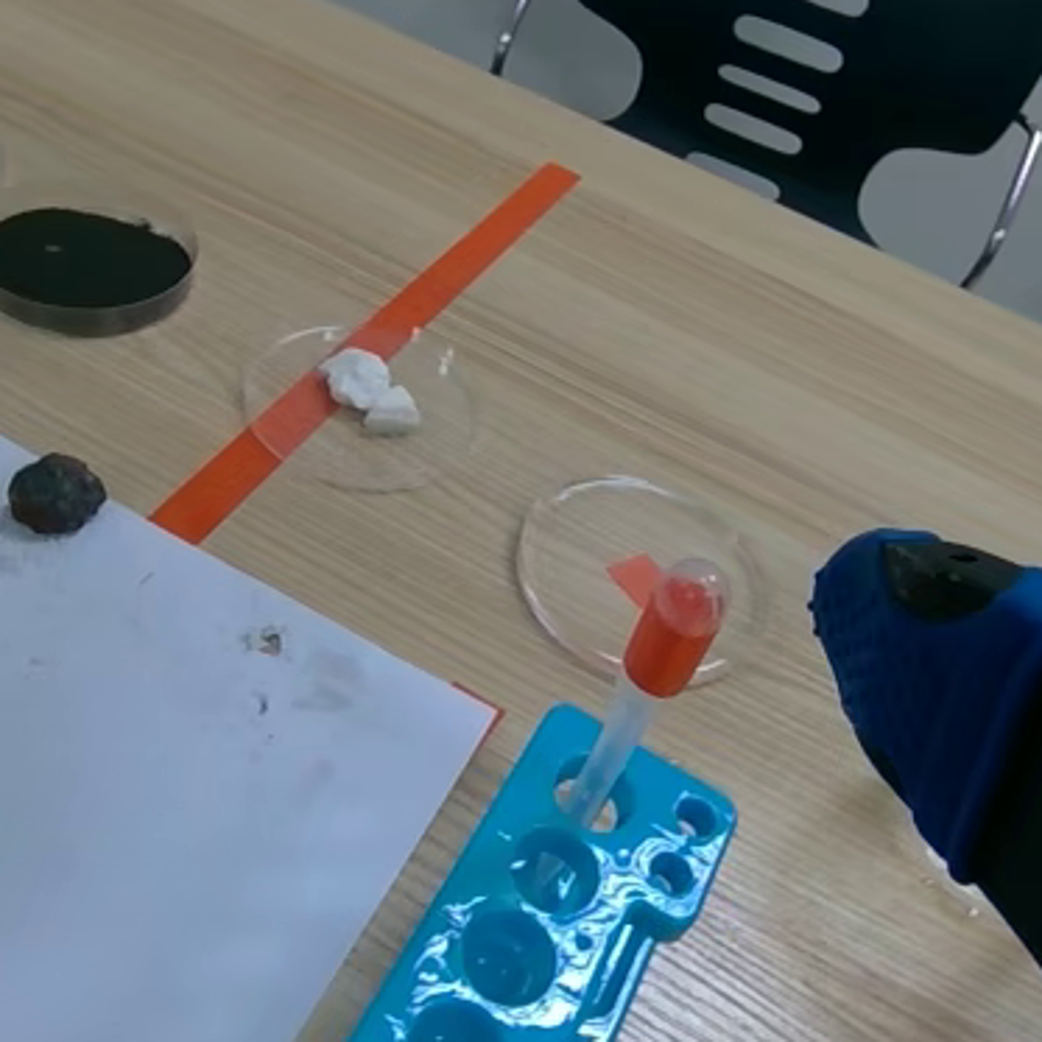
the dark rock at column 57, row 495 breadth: 26 mm.
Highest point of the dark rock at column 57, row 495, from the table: 18 mm.
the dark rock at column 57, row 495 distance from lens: 337 mm.
